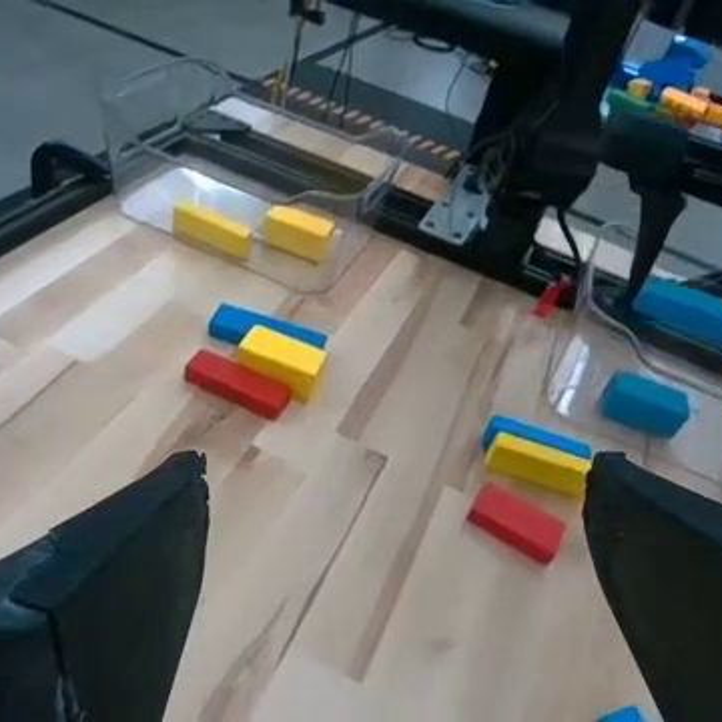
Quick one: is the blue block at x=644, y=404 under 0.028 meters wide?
No.
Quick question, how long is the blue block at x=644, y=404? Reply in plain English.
From one end to the other, the blue block at x=644, y=404 is roughly 0.067 meters.
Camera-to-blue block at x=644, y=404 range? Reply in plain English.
From where the picture was taken, the blue block at x=644, y=404 is about 0.526 meters away.
